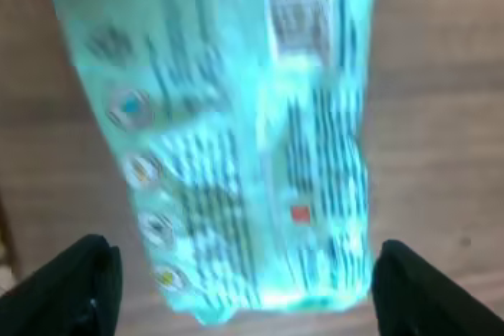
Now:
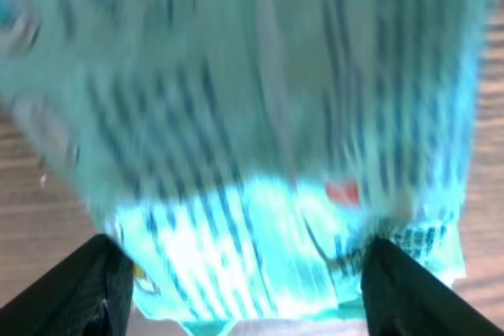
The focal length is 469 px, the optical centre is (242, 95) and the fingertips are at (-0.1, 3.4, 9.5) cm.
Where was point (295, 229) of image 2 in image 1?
[274, 240]
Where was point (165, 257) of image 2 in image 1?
[193, 261]
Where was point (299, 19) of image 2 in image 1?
[279, 114]
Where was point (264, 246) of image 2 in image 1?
[256, 253]
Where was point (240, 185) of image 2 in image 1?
[243, 209]
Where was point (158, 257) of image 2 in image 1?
[188, 261]
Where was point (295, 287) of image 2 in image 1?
[274, 285]
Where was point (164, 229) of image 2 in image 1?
[198, 238]
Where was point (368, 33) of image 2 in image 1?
[310, 124]
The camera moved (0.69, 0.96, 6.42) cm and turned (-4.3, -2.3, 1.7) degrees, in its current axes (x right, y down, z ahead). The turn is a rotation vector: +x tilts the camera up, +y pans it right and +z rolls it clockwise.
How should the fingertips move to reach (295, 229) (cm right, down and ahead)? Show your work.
Same point in image 1: (274, 240)
Lens distortion: small
Without the rotation = (274, 240) rotated by (4.3, 2.3, -1.7) degrees = (296, 201)
Disparity in y = 201 - 229 = -28 px
Pixels from centre = 201 - 95 = 106 px
Depth = (focal length * move down - pixels from centre * move ahead) / disparity = (469 * 0.96 - 106 * 6.42) / (-28) = (450.24 - 680.52) / (-28) = -230.28 / (-28) = 8.2 cm
Right of the camera = (x - centre x) * depth / focal length = (295 - 242) * 8.2 / 469 = 0.9 cm
Down from the camera = (y - centre y) * depth / focal length = (229 - 95) * 8.2 / 469 = 2.3 cm
From the fingertips = (right, down, depth) - fingertips = (0.9, 2.3, 8.2) - (-0.1, 3.4, 9.5) = (1.0, -1.1, -1.3) cm
Between the fingers? maybe
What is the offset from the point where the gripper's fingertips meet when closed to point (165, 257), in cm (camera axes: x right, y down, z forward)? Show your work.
Same point in image 1: (193, 261)
Lens distortion: small
Without the rotation = (193, 261) rotated by (4.3, 2.3, -1.7) degrees = (217, 223)
Disparity in x = 217 - 165 = 52 px
Pixels from centre = 217 - 242 = -25 px
Depth = (focal length * move right - pixels from centre * move ahead) / disparity = (469 * 0.69 - (-25) * 6.42) / 52 = (323.61 - (-160.5)) / 52 = 484.11 / 52 = 9.3 cm
Right of the camera = (x - centre x) * depth / focal length = (165 - 242) * 9.3 / 469 = -1.5 cm
Down from the camera = (y - centre y) * depth / focal length = (257 - 95) * 9.3 / 469 = 3.2 cm
From the fingertips = (right, down, depth) - fingertips = (-1.5, 3.2, 9.3) - (-0.1, 3.4, 9.5) = (-1.4, -0.2, -0.2) cm
Between the fingers? yes
